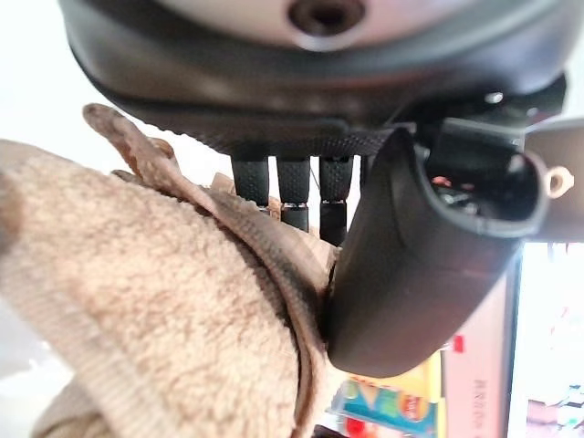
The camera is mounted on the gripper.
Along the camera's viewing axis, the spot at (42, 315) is 5.1 cm out.
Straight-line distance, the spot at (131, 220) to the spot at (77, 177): 1.4 cm.
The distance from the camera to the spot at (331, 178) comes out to 12.6 cm.
